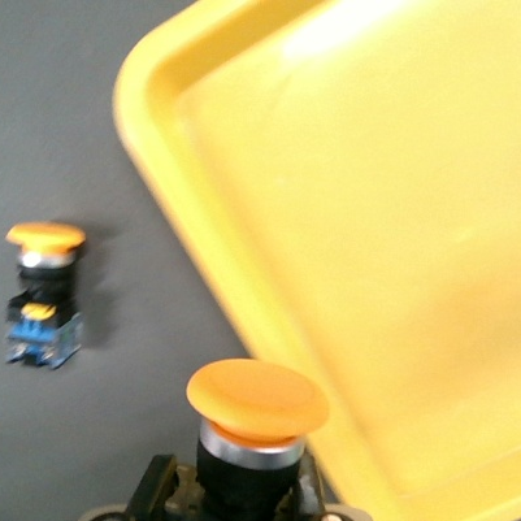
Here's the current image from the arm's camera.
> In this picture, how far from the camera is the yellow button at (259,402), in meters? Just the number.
0.135
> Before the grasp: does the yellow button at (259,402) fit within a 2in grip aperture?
Yes.
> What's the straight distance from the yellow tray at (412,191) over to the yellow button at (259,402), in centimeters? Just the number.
19.1
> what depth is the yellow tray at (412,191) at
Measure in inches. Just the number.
11.0
